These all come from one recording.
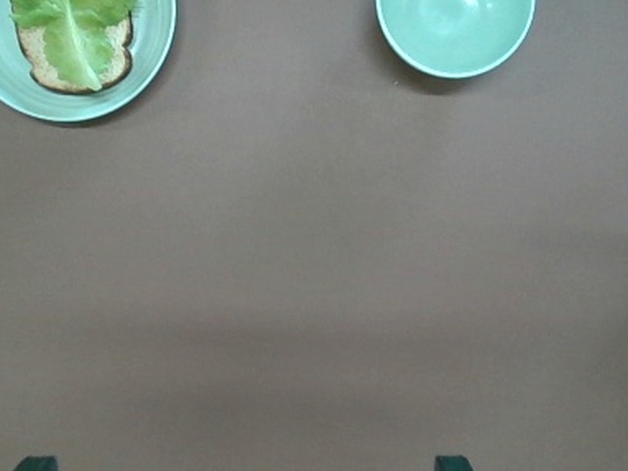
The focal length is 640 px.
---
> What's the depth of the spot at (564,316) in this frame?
24.2 inches.
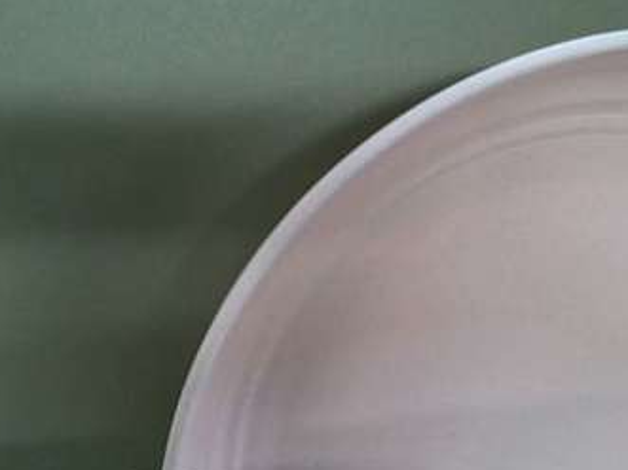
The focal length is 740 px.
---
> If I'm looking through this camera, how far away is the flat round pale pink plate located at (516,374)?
6.8 inches.
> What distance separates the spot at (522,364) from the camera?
6.8 inches.
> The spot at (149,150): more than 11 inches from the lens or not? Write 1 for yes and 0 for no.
0
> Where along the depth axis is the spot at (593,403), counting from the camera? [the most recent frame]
7.0 inches.
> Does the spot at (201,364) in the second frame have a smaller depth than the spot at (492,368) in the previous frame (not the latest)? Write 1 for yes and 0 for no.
1
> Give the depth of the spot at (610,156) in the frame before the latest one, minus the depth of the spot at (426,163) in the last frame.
17.8 inches.
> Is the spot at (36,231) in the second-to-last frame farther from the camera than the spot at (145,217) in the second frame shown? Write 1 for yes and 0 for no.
1
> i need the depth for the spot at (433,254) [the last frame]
6.3 inches.
